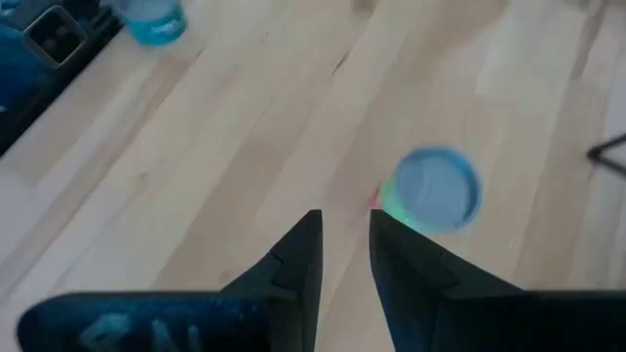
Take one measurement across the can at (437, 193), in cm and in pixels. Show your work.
Actual size ≈ 6.4 cm
Edges: (397, 163), (472, 219)
Size in the image = sqrt((472 - 397)^2 + (219 - 163)^2) = 94 px
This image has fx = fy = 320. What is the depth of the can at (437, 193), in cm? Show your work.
Distance from the camera = focal length * actual size / size in the image = 320 * 6.4 / 94 = 21.8 cm
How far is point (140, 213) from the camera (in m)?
0.283
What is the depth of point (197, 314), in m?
0.034
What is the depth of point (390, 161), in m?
0.316
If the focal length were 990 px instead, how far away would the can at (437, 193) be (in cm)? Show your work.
Distance from the camera = focal length * actual size / size in the image = 990 * 6.4 / 94 = 67.4 cm
